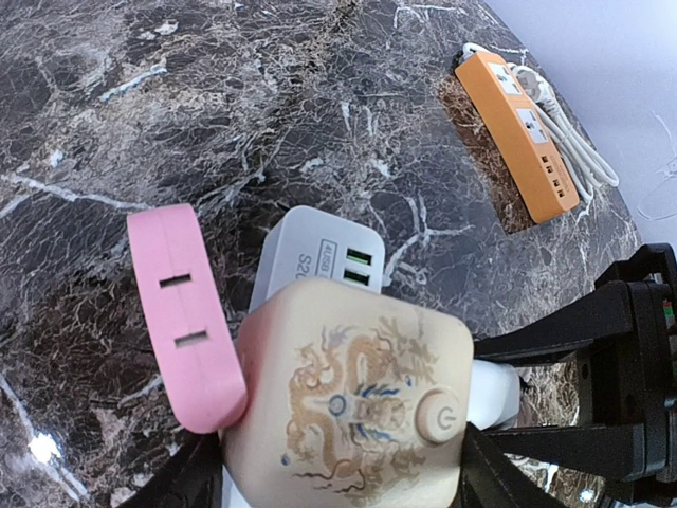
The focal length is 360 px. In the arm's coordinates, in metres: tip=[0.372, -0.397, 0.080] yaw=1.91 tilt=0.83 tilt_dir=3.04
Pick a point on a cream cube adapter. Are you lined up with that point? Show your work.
Cream cube adapter: pixel (353, 422)
Going straight down, the gripper lands at: (338, 447)
Error right in the picture: about -0.008 m (as if seen from straight overhead; perspective puts the point's pixel right of the landing spot)
Error up in the picture: about 0.011 m
Picture right, in the arm's axes = (cos(yaw), sin(yaw)) = (cos(1.91), sin(1.91)) = (-0.333, 0.943)
Picture up, in the arm's axes = (-sin(yaw), cos(yaw)) = (-0.943, -0.333)
Move = error right * picture right + error up * picture up = -0.008 * (-0.333, 0.943) + 0.011 * (-0.943, -0.333) = (-0.008, -0.011) m
Goal = tip + move = (0.372, -0.397) + (-0.008, -0.011) = (0.364, -0.408) m
Length of the move = sqrt((-0.008)^2 + (-0.011)^2) = 0.014 m
Lined up (within 0.02 m)? 0.014 < 0.02, so yes
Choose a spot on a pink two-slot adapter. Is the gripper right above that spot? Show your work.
Pink two-slot adapter: pixel (201, 370)
Going straight down, the gripper lands at: (338, 447)
Error right in the picture: about -0.039 m
Error up in the picture: about 0.022 m
Picture right, in the arm's axes = (cos(yaw), sin(yaw)) = (cos(1.91), sin(1.91)) = (-0.333, 0.943)
Picture up, in the arm's axes = (-sin(yaw), cos(yaw)) = (-0.943, -0.333)
Move = error right * picture right + error up * picture up = -0.039 * (-0.333, 0.943) + 0.022 * (-0.943, -0.333) = (-0.008, -0.044) m
Goal = tip + move = (0.372, -0.397) + (-0.008, -0.044) = (0.364, -0.441) m
Length of the move = sqrt((-0.008)^2 + (-0.044)^2) = 0.045 m
Lined up (within 0.02 m)? 0.045 >= 0.02, so no
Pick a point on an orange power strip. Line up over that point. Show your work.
Orange power strip: pixel (501, 101)
Going straight down, the gripper lands at: (338, 447)
Error right in the picture: about 0.173 m
Error up in the picture: about 0.224 m
Picture right, in the arm's axes = (cos(yaw), sin(yaw)) = (cos(1.91), sin(1.91)) = (-0.333, 0.943)
Picture up, in the arm's axes = (-sin(yaw), cos(yaw)) = (-0.943, -0.333)
Move = error right * picture right + error up * picture up = 0.173 * (-0.333, 0.943) + 0.224 * (-0.943, -0.333) = (-0.269, 0.089) m
Goal = tip + move = (0.372, -0.397) + (-0.269, 0.089) = (0.103, -0.308) m
Length of the move = sqrt((-0.269)^2 + 0.089^2) = 0.283 m
Already lined up (within 0.02 m)? 0.283 >= 0.02, so no
